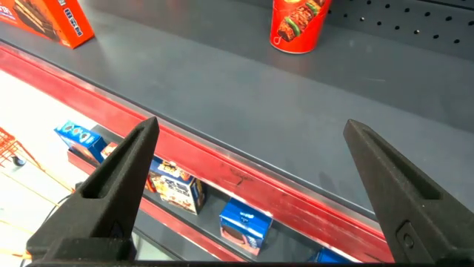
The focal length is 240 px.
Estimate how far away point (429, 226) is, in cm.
6.8
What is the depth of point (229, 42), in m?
0.379
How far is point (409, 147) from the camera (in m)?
0.280
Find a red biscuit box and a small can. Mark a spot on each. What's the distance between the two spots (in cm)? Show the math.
Red biscuit box: pixel (53, 18), depth ≈ 32.1 cm
Small can: pixel (298, 14), depth ≈ 31.5 cm
Offset in the image plane ≈ 32.6 cm
Depth offset = 32.1 - 31.5 = 0.6 cm
Total distance = sqrt(offset in the image plane^2 + depth offset^2) = sqrt(32.6^2 + 0.6^2) = 32.6 cm
